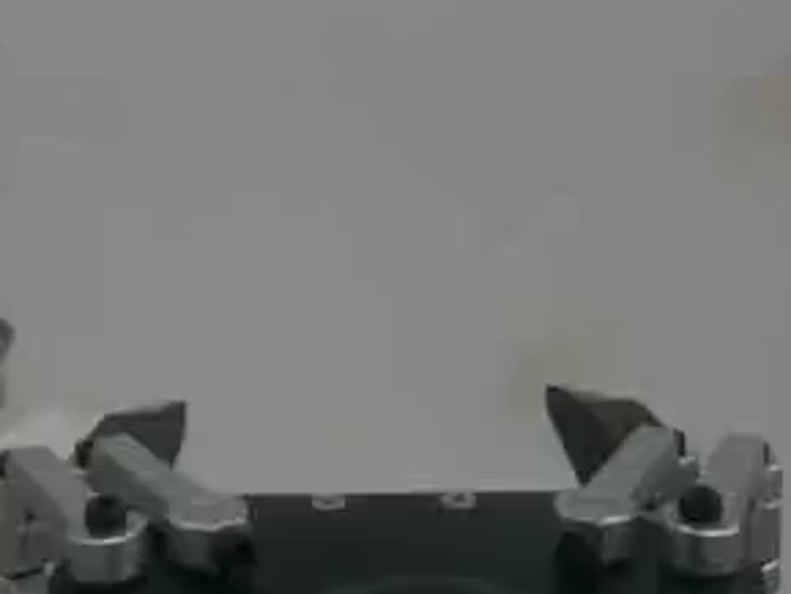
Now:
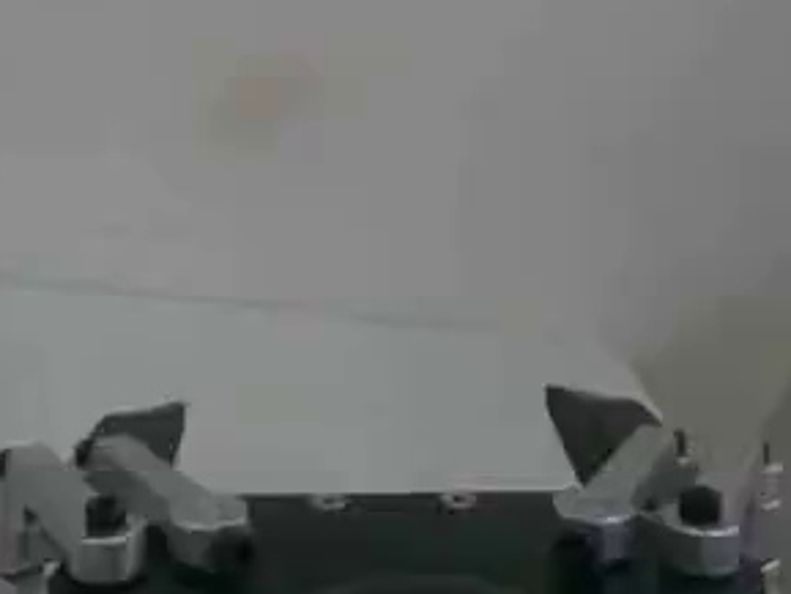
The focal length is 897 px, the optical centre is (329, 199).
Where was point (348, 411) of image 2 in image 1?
out of view
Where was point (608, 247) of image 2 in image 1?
out of view
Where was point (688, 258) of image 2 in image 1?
out of view
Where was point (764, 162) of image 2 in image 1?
out of view
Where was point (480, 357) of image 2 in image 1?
out of view
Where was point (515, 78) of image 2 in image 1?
out of view
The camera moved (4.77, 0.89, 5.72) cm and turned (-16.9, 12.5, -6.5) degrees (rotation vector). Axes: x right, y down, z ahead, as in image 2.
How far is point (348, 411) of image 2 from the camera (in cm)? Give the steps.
In image 1: out of view, so can't triangulate
Depth by eye ≈ 50.0 cm
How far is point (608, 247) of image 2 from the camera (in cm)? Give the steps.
In image 1: out of view, so can't triangulate
Depth by eye ≈ 60.9 cm
